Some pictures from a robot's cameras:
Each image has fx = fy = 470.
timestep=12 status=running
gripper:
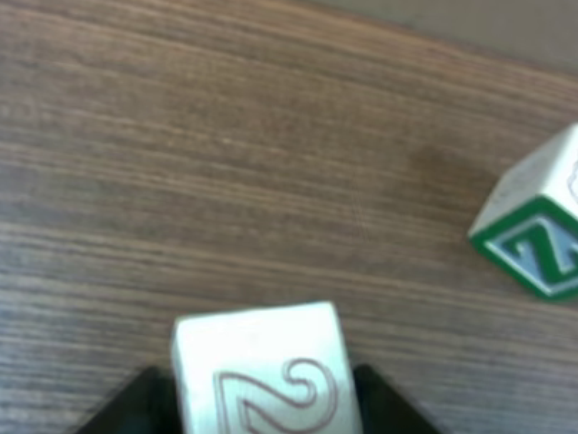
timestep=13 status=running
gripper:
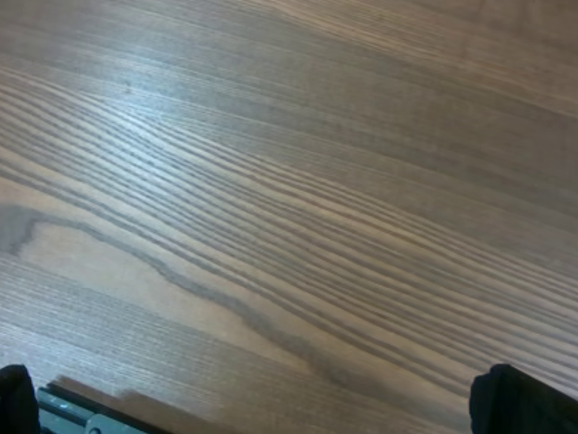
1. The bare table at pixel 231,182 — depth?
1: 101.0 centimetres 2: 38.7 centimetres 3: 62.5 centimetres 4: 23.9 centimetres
2
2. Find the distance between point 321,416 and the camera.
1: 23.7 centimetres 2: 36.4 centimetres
2
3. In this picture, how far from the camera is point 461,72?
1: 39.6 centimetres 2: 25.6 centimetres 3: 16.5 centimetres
1
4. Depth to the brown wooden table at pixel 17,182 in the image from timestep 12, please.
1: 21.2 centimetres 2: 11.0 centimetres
2
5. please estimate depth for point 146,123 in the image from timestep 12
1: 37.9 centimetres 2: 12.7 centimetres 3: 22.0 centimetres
2
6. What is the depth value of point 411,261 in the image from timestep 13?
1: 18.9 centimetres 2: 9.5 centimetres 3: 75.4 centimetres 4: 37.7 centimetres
4
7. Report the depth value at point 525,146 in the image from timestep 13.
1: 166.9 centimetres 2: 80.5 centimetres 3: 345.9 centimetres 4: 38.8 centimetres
4
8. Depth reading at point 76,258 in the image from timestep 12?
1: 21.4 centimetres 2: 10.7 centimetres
2
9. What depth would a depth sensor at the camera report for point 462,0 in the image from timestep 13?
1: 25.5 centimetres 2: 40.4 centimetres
2
